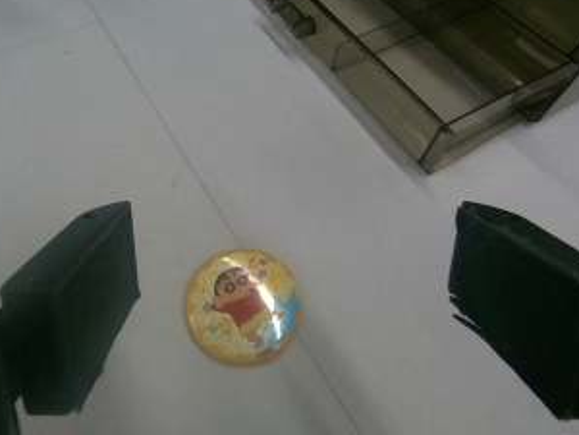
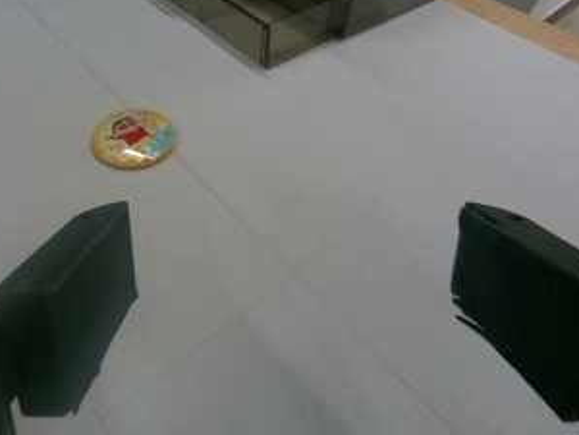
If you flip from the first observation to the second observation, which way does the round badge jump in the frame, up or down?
Up
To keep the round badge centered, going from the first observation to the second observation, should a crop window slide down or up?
Up
